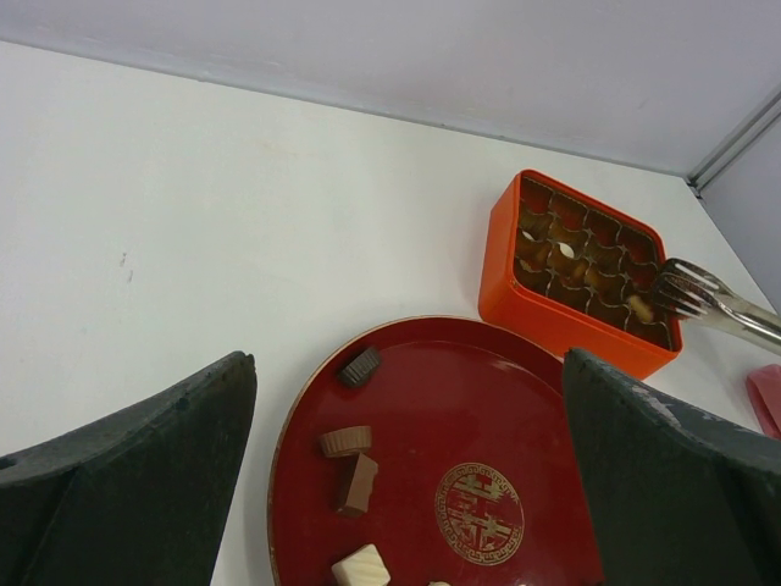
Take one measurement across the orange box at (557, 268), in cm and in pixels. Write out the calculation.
Physical size ≈ 20.0 cm
Endpoints: (489, 236), (677, 325)
Apparent size = √((677 - 489)² + (325 - 236)²) = 208 px
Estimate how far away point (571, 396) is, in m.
0.139
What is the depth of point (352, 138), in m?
0.575
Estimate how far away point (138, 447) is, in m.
0.085
